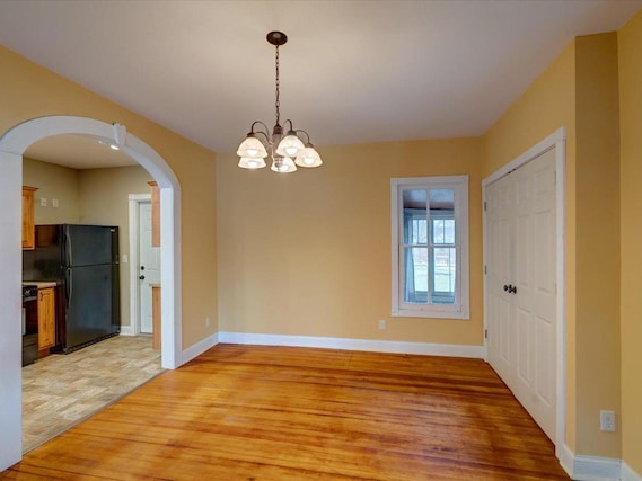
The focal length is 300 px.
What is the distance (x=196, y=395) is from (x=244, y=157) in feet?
7.54

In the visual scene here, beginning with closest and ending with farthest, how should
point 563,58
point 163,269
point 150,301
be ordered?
point 563,58 < point 163,269 < point 150,301

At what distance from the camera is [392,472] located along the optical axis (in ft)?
6.18

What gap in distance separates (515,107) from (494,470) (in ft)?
9.29

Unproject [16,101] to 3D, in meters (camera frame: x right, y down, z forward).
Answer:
(-2.00, -0.91, 2.03)

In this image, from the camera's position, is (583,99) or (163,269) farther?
(163,269)

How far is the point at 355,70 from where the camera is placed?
2206 mm

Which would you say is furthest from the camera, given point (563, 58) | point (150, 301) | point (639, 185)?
point (150, 301)

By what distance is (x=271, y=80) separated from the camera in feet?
7.68

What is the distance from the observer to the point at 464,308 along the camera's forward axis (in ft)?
12.0

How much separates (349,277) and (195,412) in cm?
221

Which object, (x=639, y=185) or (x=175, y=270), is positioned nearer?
(x=639, y=185)

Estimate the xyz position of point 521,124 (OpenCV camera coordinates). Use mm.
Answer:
(1709, -987, 2536)

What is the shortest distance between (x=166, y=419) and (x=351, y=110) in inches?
124

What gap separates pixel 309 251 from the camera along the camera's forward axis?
4.07m

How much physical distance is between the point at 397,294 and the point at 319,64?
2748 mm

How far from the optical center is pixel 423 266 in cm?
381

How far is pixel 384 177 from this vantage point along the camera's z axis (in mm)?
3863

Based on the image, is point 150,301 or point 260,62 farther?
point 150,301

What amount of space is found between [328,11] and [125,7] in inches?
42.3

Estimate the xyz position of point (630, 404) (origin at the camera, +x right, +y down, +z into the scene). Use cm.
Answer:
(178, 95, 171)

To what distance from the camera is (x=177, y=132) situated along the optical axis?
11.4ft

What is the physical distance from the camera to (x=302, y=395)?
9.27 feet
